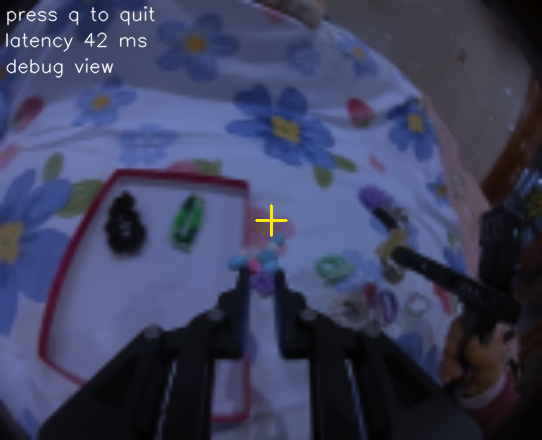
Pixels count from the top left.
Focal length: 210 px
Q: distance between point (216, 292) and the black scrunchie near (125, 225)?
13.8 centimetres
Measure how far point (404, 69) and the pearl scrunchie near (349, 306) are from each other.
105.8 centimetres
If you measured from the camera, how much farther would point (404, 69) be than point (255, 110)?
15.9 centimetres
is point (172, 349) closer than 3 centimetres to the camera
no
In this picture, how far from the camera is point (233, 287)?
21.8 centimetres
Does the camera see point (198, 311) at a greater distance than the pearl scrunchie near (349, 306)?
no
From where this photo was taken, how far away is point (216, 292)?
21.1 centimetres
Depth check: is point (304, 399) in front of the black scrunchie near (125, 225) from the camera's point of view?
yes
